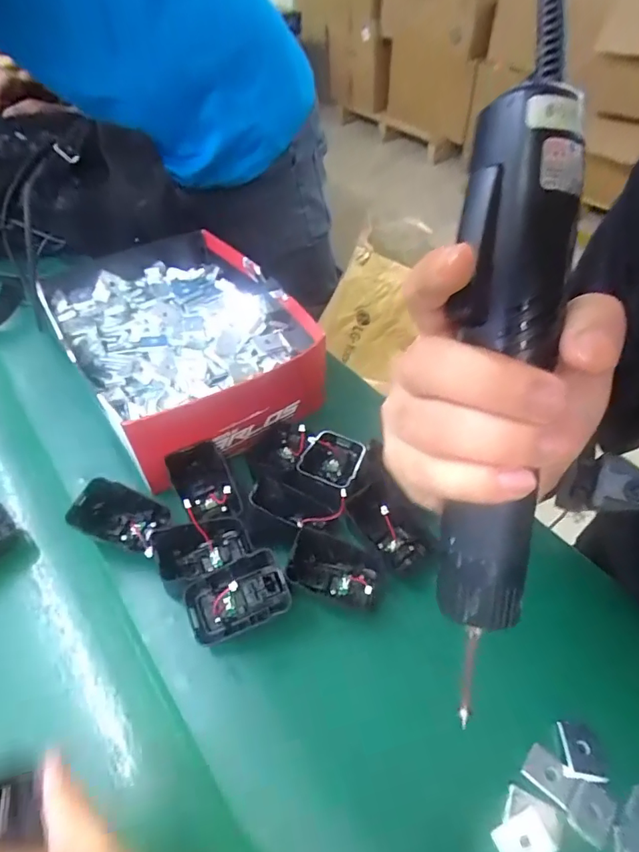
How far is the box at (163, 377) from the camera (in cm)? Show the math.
Opposite edges: (135, 247), (246, 449)
Real size ≈ 23.0 cm
Size in the image = √((246 − 135)² + (449 − 247)²) = 230 px
Focal length ≈ 480 px
Distance = focal length × real size ÷ size in the image = 480 × 23.0 ÷ 230 = 48.0 cm
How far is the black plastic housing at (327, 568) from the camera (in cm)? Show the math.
Opposite edges: (291, 551), (380, 589)
Real size ≈ 7.1 cm
Size in the image = √((380 − 291)² + (589 − 551)²) = 97 px
Distance = focal length × real size ÷ size in the image = 480 × 7.1 ÷ 97 = 35.1 cm
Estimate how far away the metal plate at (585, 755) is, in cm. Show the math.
Opposite edges: (576, 722), (587, 781)
Real size ≈ 3.5 cm
Size in the image = √((587 − 576)² + (781 − 722)²) = 60 px
Distance = focal length × real size ÷ size in the image = 480 × 3.5 ÷ 60 = 28.0 cm
